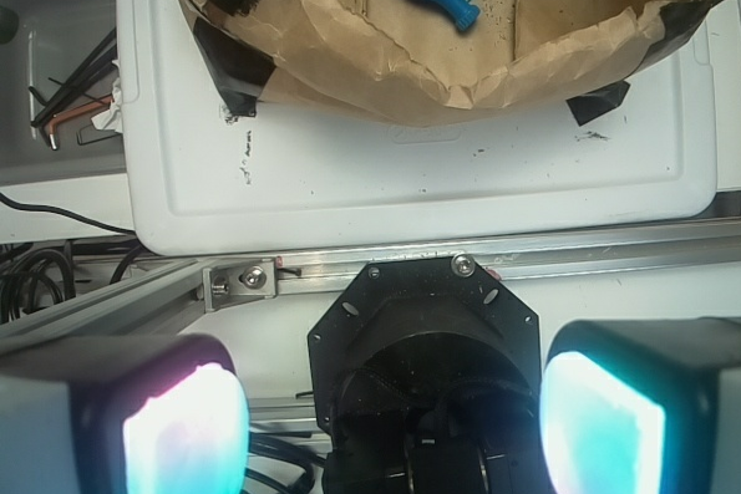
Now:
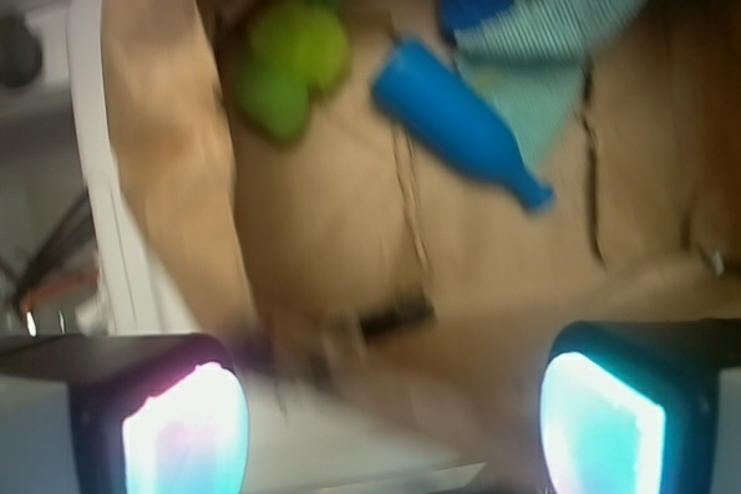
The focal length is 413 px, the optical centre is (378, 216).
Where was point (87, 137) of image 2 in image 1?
out of view
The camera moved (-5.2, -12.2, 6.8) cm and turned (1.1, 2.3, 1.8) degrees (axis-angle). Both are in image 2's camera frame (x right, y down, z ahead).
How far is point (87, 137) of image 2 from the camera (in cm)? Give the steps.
Match in image 1: out of view, so can't triangulate
Depth ≈ 18.5 cm
